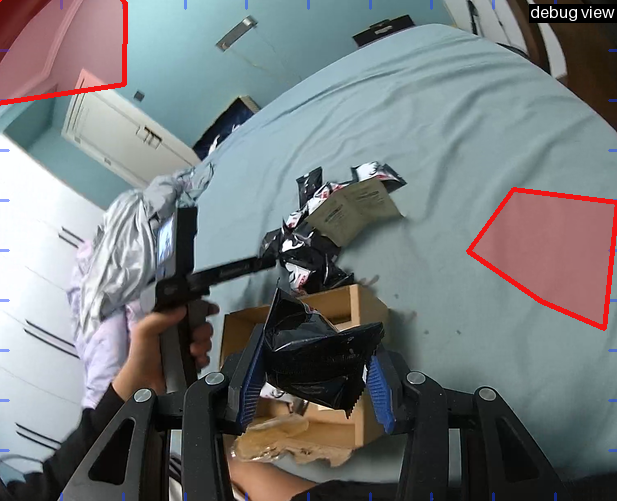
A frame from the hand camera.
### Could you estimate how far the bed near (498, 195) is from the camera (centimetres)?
21.0 centimetres

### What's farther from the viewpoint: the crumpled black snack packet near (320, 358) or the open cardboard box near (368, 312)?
the open cardboard box

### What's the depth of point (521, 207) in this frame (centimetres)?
18.7 centimetres

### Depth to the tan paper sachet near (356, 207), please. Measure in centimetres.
28.1 centimetres

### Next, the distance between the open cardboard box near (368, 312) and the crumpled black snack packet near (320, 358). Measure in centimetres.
10.3 centimetres

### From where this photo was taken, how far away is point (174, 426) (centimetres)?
5.9 centimetres

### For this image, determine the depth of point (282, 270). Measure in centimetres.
37.0 centimetres

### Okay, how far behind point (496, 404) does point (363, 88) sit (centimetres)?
45.7 centimetres

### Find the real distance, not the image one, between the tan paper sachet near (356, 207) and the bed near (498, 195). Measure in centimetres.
16.5 centimetres

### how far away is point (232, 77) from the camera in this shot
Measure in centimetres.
154.6 centimetres

